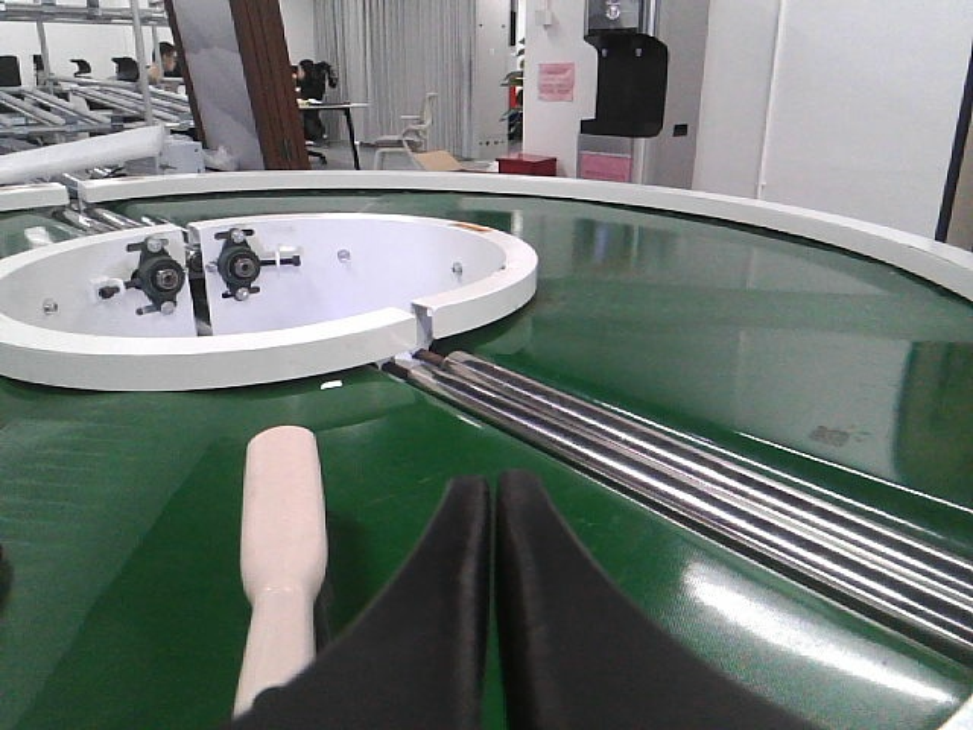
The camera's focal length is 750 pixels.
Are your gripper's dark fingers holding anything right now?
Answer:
No, the dark fingers are not holding anything.
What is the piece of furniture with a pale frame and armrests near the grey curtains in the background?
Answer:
Chair
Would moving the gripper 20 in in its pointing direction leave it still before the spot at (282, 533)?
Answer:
nope
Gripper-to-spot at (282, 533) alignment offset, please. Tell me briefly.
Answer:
3.6 in to the left and 5.2 in down.
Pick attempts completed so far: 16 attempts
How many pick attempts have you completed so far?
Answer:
16 attempts
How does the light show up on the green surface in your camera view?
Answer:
The shiny green surface shows bright glare and reflections from the lighting.
